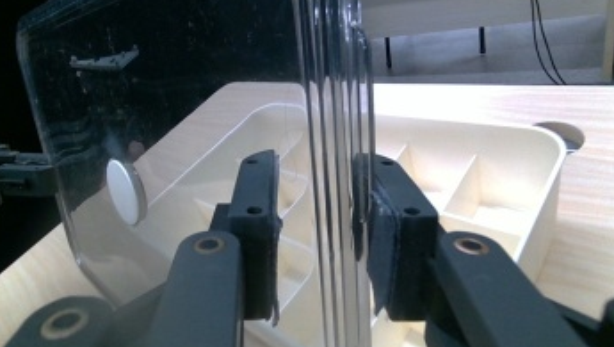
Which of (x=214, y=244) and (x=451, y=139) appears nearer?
(x=214, y=244)

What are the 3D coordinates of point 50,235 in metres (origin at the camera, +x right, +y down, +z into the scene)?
(-0.373, 0.091, 0.541)

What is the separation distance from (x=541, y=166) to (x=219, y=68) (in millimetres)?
226

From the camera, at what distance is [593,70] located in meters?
1.374

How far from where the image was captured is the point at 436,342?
0.078m

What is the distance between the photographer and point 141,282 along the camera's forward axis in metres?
0.250

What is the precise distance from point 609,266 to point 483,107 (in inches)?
8.01

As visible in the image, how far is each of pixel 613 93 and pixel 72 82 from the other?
1.482 feet

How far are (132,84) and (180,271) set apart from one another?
0.170m

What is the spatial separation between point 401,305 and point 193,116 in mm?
129

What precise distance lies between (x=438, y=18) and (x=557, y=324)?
1.567 meters

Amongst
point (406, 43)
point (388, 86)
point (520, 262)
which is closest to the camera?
point (520, 262)

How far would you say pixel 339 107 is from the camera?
0.087 m

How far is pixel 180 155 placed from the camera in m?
0.192

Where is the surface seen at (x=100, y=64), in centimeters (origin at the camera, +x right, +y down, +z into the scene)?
(-12.3, -6.5, 22.0)

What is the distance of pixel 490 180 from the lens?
30.2cm

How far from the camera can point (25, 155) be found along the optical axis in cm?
31.6

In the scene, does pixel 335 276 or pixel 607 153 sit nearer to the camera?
pixel 335 276

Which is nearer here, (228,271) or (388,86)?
(228,271)

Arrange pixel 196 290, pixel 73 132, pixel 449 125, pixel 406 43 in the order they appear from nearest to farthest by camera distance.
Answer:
pixel 196 290, pixel 73 132, pixel 449 125, pixel 406 43

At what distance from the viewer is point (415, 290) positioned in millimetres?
84

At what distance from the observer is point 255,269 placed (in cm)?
8.1

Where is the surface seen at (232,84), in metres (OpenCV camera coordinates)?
(-0.029, -0.035, 0.147)
